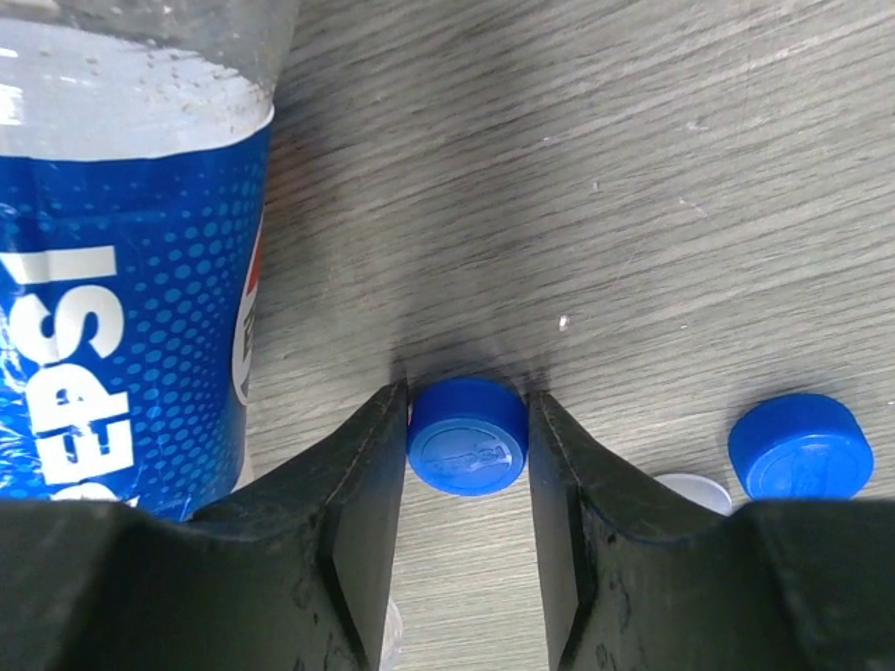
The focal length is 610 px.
Distance, please: fingertips to the blue cap near 467,427.
(A) 0.9 inches (B) 0.4 inches
Answer:
B
